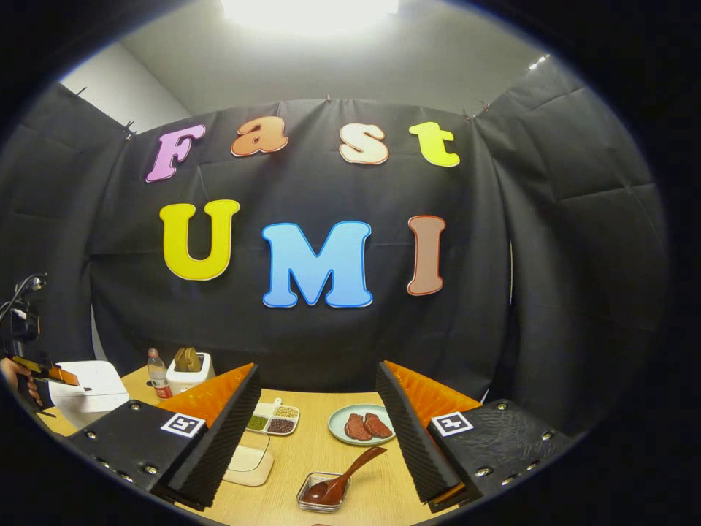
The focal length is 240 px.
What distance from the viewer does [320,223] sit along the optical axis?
2.398 feet

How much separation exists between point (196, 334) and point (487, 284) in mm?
1038

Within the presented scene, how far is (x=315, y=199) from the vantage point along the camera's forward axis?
0.740 m

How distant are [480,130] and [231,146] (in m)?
1.122

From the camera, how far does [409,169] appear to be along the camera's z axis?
796 millimetres

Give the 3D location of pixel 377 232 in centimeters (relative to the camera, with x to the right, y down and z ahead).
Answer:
(9.0, -11.1, 74.9)

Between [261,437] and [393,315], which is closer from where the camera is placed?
[261,437]

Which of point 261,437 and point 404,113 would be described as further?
point 404,113

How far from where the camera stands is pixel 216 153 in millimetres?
717

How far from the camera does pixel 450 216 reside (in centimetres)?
78.7

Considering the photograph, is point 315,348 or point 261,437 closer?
point 261,437

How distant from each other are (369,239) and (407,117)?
692 mm

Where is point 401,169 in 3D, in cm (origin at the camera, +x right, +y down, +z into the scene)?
(19.6, -39.1, 79.3)

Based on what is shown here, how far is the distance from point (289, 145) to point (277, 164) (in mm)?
105

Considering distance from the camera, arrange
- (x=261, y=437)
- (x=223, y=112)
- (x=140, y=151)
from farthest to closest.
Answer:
(x=223, y=112) > (x=140, y=151) > (x=261, y=437)

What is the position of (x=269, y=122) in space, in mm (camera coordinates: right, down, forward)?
(-308, -663, 761)

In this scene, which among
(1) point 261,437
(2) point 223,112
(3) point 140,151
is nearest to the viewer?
(1) point 261,437

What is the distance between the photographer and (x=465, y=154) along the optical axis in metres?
0.833

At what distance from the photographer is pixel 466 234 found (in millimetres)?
784

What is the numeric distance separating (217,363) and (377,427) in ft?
1.856

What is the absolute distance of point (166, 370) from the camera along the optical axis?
438 mm

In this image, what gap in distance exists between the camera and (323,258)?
713 mm

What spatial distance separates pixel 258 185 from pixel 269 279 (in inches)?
14.50
